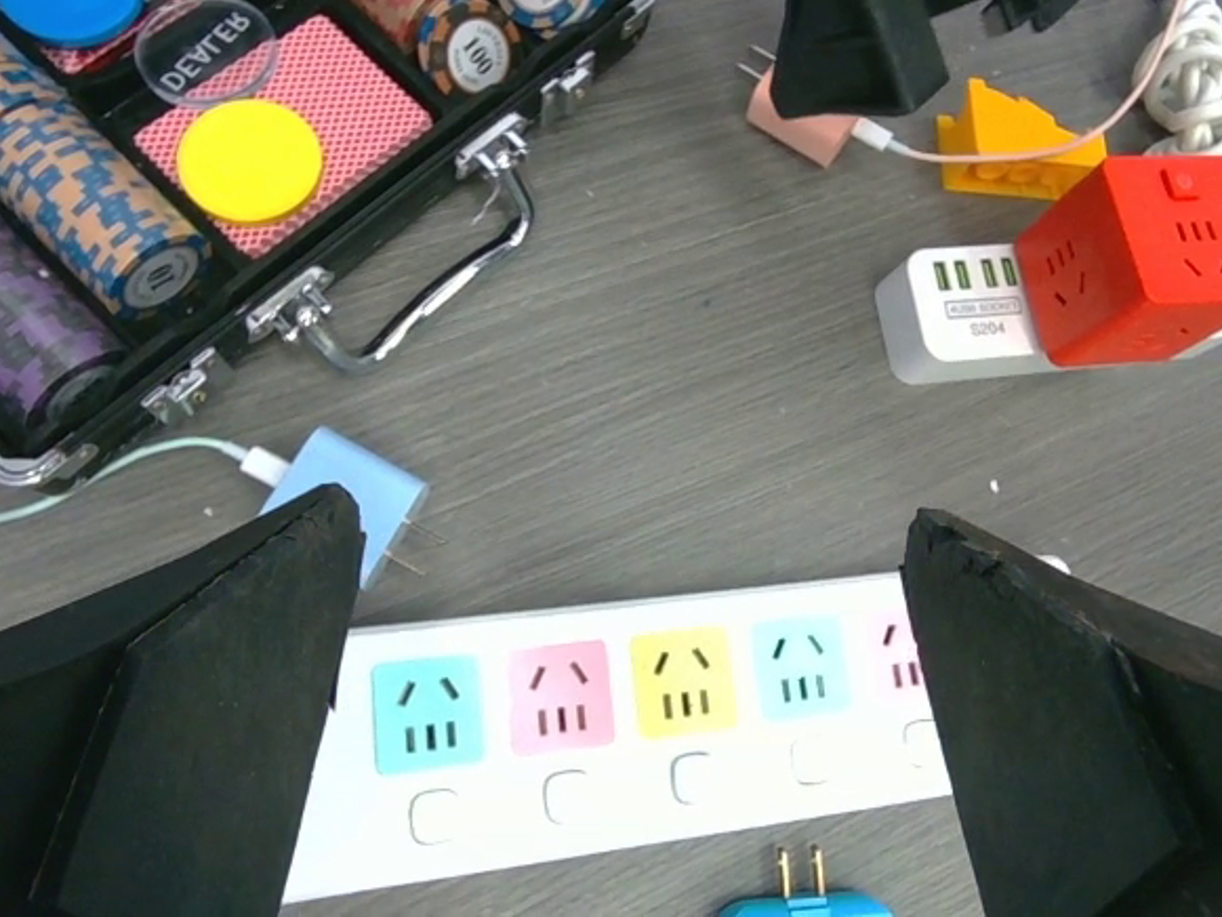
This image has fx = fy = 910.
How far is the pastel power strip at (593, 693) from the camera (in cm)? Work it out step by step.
True size ≈ 7.6 cm
Edges: (580, 609), (618, 848)
Size in pixels = sqrt((618 - 580)^2 + (848 - 609)^2) = 242 px
Depth = focal length * true size / size in pixels = 910 * 7.6 / 242 = 28.6 cm
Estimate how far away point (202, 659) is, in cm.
9.5
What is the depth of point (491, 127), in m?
0.340
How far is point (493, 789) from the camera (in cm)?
28.6
